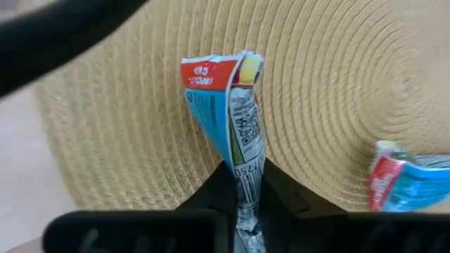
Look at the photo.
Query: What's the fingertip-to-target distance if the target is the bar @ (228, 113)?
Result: approx 42 millimetres
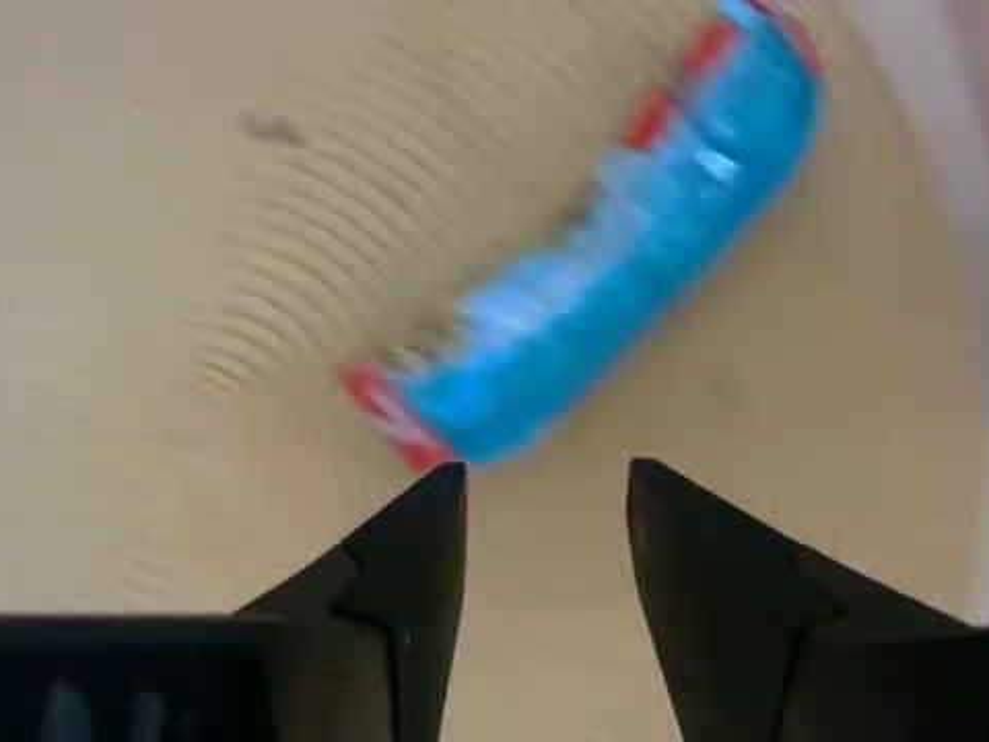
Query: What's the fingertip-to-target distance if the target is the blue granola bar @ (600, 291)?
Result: approx 49 millimetres
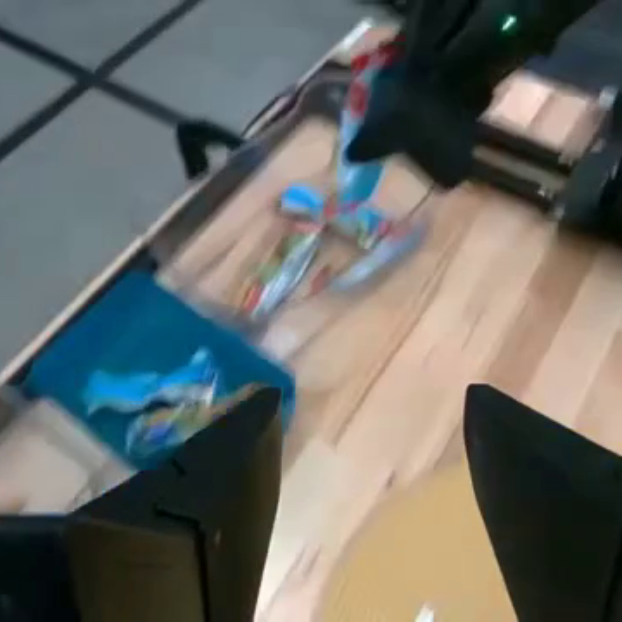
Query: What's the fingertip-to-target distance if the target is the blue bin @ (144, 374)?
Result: approx 420 millimetres
